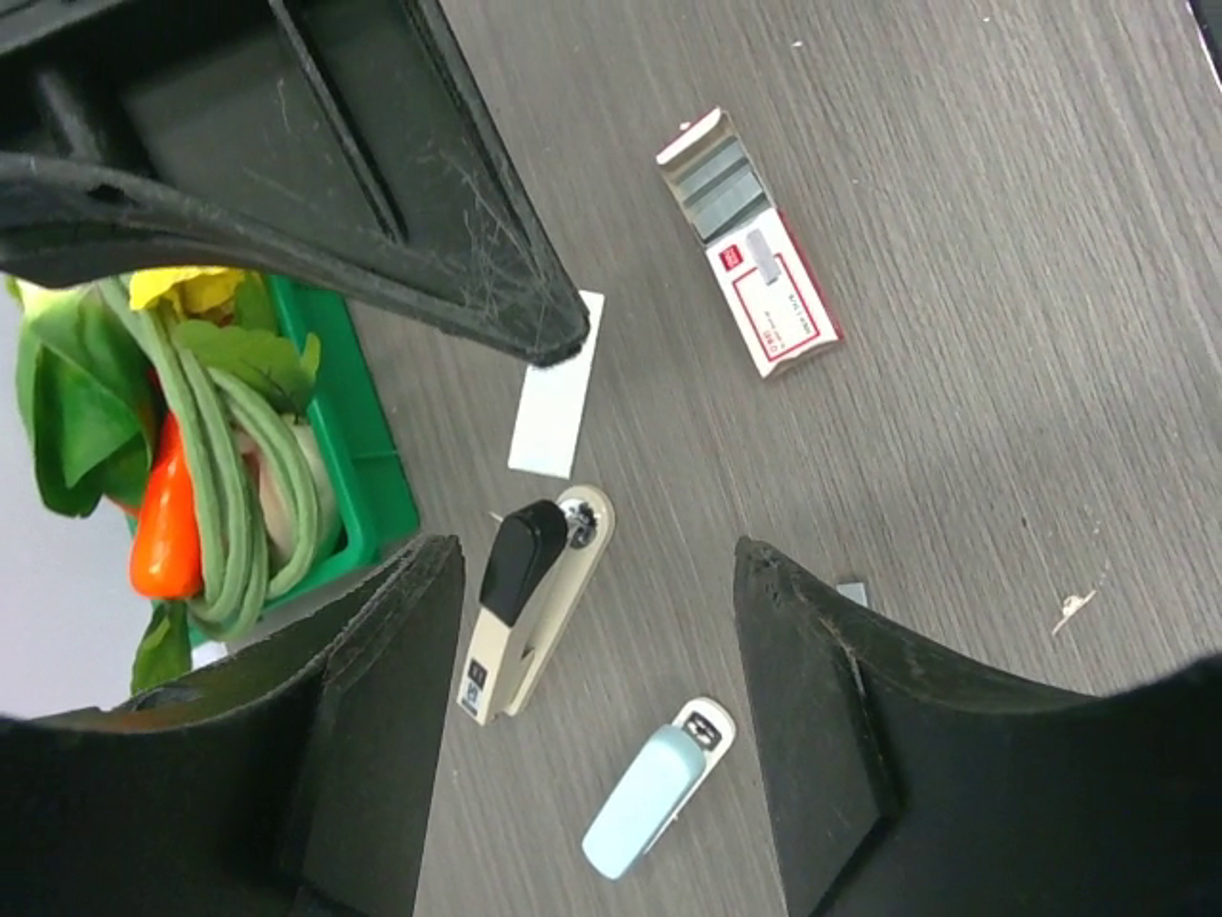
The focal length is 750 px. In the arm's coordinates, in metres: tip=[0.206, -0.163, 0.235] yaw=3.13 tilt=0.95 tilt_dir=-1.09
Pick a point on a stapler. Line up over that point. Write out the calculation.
Stapler: pixel (548, 545)
Spot straight below the gripper: (876, 471)
Gap right in the image ≈ -0.144 m
Gap up in the image ≈ -0.041 m
Image right, in the arm's axes = (cos(yaw), sin(yaw)) = (cos(3.13), sin(3.13)) = (-1.000, 0.012)
Image up, in the arm's axes = (-sin(yaw), cos(yaw)) = (-0.012, -1.000)
Move = gap right × image right + gap up × image up = -0.144 × (-1.000, 0.012) + (-0.041) × (-0.012, -1.000) = (0.144, 0.039) m
Goal = tip + move = (0.206, -0.163) + (0.144, 0.039) = (0.350, -0.124) m
Length of the move = √(0.144² + 0.039²) = 0.149 m
Lined up to begin with (within 0.02 m)? 0.149 ≥ 0.02, so no
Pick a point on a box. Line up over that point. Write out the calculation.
Box: pixel (757, 262)
Spot straight below the gripper: (876, 471)
Gap right in the image ≈ -0.052 m
Gap up in the image ≈ 0.093 m
Image right, in the arm's axes = (cos(yaw), sin(yaw)) = (cos(3.13), sin(3.13)) = (-1.000, 0.012)
Image up, in the arm's axes = (-sin(yaw), cos(yaw)) = (-0.012, -1.000)
Move = gap right × image right + gap up × image up = -0.052 × (-1.000, 0.012) + 0.093 × (-0.012, -1.000) = (0.051, -0.094) m
Goal = tip + move = (0.206, -0.163) + (0.051, -0.094) = (0.257, -0.257) m
Length of the move = √(0.051² + (-0.094)²) = 0.107 m
Lined up to begin with (within 0.02 m)? 0.107 ≥ 0.02, so no
